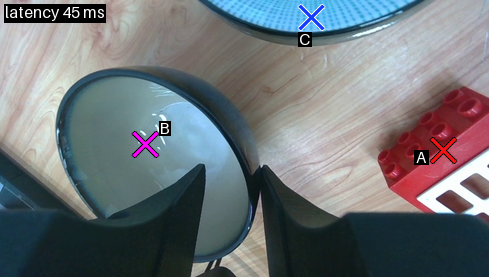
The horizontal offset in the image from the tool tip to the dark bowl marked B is 63 mm to the left.
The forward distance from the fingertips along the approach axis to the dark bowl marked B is 28 mm.
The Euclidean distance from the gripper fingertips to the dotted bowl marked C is 95 mm.
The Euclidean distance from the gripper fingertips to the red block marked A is 112 mm.
